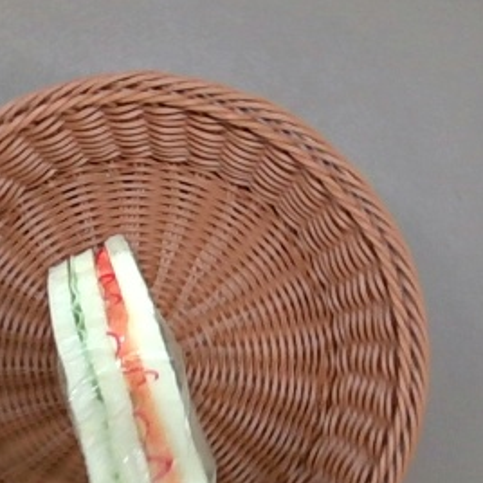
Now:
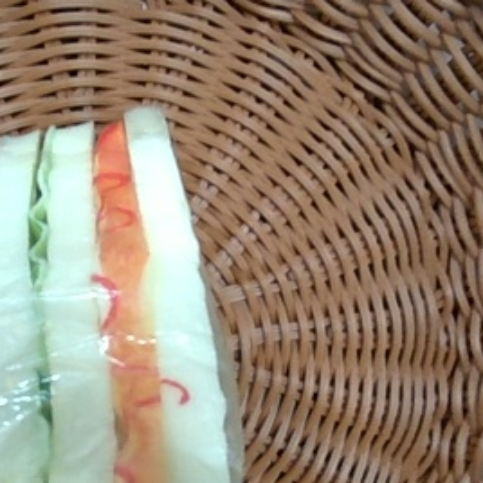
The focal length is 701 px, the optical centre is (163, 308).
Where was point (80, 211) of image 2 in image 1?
[95, 301]
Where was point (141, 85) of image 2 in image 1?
[117, 216]
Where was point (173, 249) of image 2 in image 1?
[141, 309]
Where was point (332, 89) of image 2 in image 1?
[220, 188]
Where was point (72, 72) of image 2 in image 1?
[80, 219]
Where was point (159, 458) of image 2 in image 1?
[156, 400]
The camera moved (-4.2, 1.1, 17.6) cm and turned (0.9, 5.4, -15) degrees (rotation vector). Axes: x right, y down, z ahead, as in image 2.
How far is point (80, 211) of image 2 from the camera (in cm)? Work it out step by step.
In image 1: (95, 301)
Lens distortion: small
Corrected for the turn = (95, 301) rotated by (-0.9, -5.4, 15) degrees = (31, 286)
Shift in y = 286 - 211 = 75 px
Pixels from centre = 286 - 308 = -22 px
Depth = (focal length * move down - pixels from centre * move ahead) / shift = (701 * 1.1 - (-22) * 17.6) / 75 = (771.1 - (-387.2)) / 75 = 1158.3 / 75 = 15.4 cm
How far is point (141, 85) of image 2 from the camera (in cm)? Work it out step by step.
In image 1: (117, 216)
Lens distortion: small
Corrected for the turn = (117, 216) rotated by (-0.9, -5.4, 15) degrees = (75, 209)
Shift in y = 209 - 85 = 124 px
Pixels from centre = 209 - 308 = -99 px
Depth = (focal length * move down - pixels from centre * move ahead) / shift = (701 * 1.1 - (-99) * 17.6) / 124 = (771.1 - (-1742.4)) / 124 = 2513.5 / 124 = 20.3 cm
